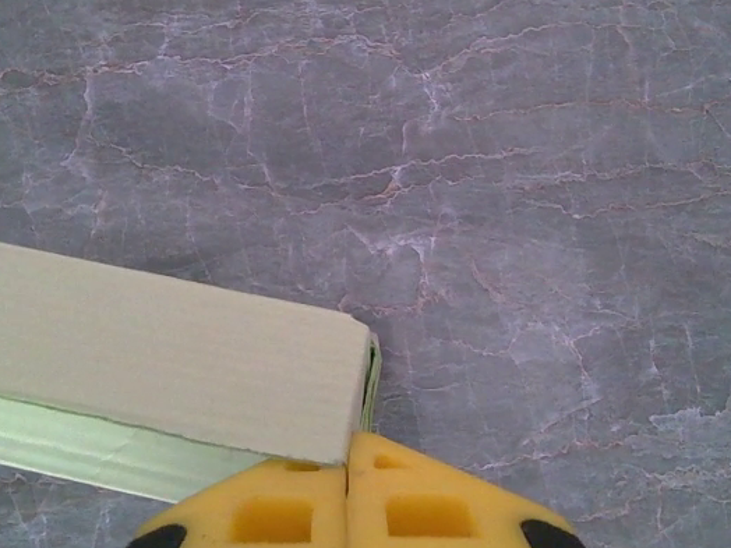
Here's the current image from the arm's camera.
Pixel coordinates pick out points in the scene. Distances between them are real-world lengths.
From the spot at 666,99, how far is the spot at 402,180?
119 millimetres
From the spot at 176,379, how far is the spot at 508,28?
209 millimetres
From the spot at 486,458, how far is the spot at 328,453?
149 millimetres
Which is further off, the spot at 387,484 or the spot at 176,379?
the spot at 176,379
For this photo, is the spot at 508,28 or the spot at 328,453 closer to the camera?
the spot at 328,453
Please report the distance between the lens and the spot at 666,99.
233 millimetres
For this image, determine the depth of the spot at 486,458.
214 millimetres
